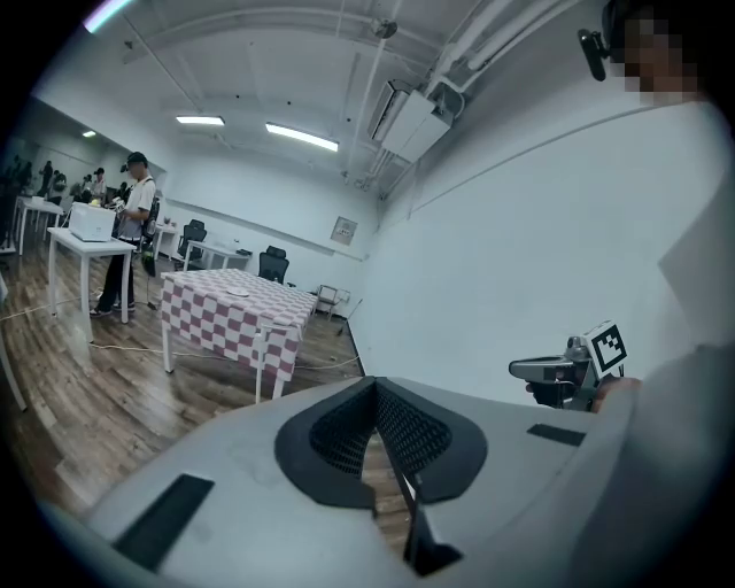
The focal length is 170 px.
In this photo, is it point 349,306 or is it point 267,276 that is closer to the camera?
point 267,276

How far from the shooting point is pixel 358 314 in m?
3.045

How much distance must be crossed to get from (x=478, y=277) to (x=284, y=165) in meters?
4.333

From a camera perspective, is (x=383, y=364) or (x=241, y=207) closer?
(x=383, y=364)

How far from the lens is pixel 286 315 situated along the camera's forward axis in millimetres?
1005

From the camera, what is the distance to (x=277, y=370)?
0.913m

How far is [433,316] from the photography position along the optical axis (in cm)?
117.8

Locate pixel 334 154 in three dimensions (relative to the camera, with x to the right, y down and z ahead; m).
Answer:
(-0.719, -2.706, 2.812)

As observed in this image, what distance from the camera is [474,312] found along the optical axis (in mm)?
859

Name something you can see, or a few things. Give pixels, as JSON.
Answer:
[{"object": "person", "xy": [132, 225]}]

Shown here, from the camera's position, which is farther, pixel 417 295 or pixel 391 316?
pixel 391 316

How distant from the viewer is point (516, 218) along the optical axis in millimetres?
723

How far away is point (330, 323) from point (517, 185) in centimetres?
346.5

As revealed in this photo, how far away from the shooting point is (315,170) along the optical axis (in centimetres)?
331.0

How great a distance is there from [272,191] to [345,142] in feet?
6.067

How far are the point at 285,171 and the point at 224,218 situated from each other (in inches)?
66.55

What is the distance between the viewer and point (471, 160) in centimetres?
116.9

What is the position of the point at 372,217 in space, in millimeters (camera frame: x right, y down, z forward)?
(18, -1760, 3828)
